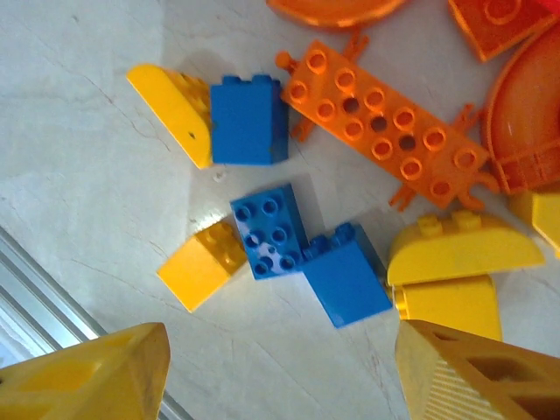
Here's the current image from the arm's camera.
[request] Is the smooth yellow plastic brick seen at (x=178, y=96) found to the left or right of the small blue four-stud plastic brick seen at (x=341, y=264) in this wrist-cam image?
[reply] left
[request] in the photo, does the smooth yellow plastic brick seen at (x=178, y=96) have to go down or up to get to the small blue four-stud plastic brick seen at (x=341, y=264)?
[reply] down
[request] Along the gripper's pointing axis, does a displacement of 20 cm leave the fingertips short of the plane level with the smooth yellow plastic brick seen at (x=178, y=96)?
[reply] no
